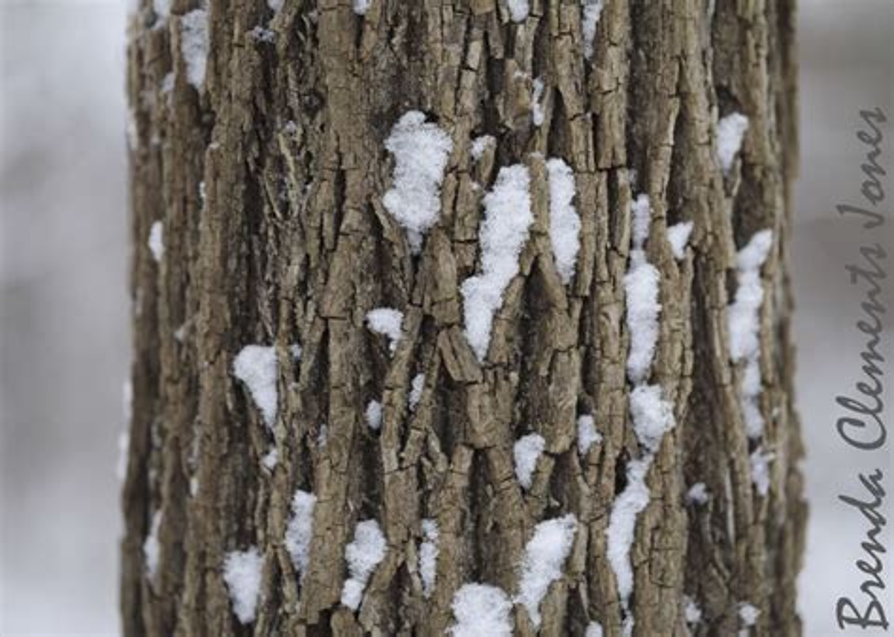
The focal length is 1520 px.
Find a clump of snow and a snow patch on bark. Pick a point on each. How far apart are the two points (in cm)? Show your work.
Clump of snow: at (749, 326), depth: about 72.4 cm
Snow patch on bark: at (496, 253), depth: about 66.2 cm
Difference across the image: about 12.7 cm
Depth difference = 72.4 - 66.2 = 6.2 cm
Distance = sqrt(difference across the image^2 + depth difference^2) = sqrt(12.7^2 + 6.2^2) = 14.1 cm
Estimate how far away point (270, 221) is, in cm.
68.1
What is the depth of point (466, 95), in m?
0.656
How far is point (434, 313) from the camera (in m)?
0.660
